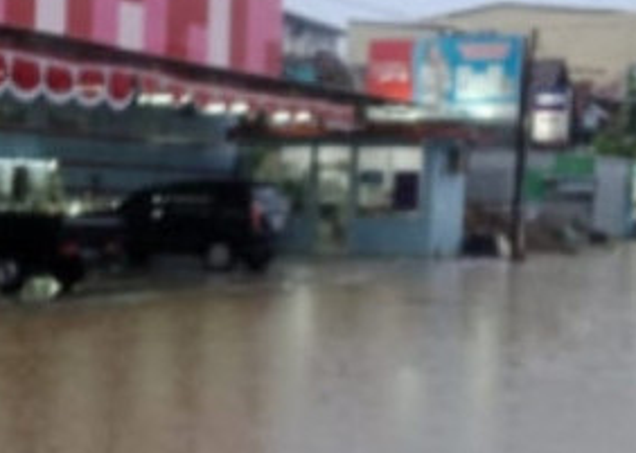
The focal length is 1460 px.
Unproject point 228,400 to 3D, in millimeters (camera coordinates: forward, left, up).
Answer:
(10962, 672, -1309)

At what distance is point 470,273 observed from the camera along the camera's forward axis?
29543 millimetres

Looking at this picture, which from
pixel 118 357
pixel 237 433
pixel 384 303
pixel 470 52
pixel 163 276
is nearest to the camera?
pixel 237 433

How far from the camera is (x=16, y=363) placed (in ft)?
41.0

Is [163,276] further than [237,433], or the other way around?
[163,276]

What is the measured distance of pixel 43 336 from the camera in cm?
1476

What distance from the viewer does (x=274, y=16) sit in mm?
32221

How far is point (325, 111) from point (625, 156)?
31.9 meters

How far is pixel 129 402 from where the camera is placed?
10643 mm

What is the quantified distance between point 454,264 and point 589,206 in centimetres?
2261

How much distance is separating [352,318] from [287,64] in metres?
23.1

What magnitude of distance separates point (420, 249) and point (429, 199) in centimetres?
118

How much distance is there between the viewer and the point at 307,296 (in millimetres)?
21906

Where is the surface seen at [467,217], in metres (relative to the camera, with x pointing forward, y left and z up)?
(40.05, -4.05, 0.24)

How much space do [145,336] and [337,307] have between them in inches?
208

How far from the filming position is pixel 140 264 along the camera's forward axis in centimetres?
2740

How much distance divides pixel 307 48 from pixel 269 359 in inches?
1956

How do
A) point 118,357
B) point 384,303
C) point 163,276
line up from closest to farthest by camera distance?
point 118,357 < point 384,303 < point 163,276

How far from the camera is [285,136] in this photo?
33.5 m

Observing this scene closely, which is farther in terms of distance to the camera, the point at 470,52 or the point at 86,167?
the point at 470,52

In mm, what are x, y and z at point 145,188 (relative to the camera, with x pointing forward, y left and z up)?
(29471, 3500, 780)

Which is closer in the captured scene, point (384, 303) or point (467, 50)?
point (384, 303)

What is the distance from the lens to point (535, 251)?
141ft
